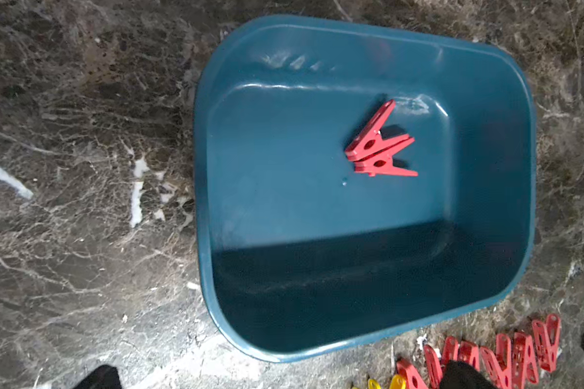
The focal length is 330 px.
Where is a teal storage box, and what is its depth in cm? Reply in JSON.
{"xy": [274, 220], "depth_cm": 23.1}
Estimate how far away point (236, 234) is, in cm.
22.1
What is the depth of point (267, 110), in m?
0.226
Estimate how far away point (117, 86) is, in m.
0.194
